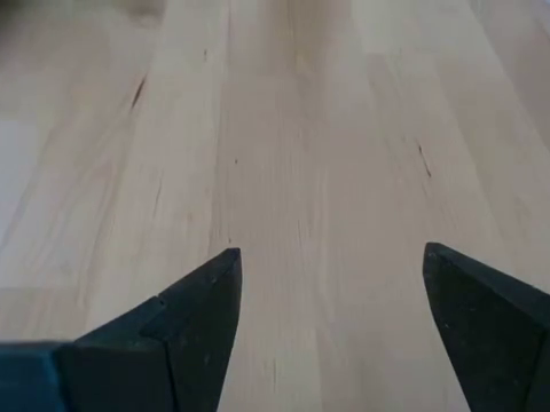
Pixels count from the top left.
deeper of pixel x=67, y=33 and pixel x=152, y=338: Pixel x=67, y=33
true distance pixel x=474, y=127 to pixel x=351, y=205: 9.6 cm
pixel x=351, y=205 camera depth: 18.4 cm
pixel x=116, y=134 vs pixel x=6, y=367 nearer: Pixel x=6, y=367
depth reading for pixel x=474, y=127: 21.3 cm
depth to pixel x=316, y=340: 14.9 cm
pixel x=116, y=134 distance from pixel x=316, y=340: 15.2 cm
